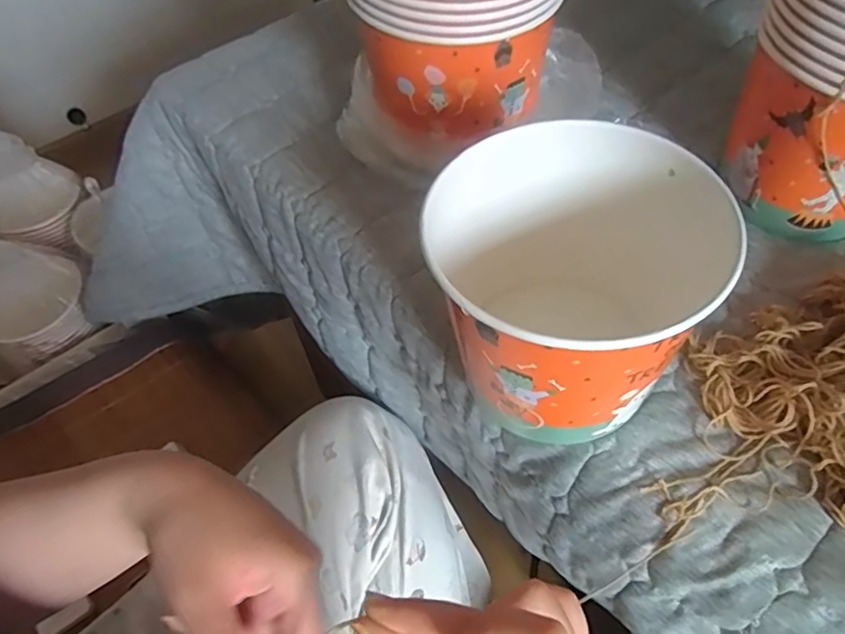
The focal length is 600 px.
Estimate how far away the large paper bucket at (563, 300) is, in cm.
36.7
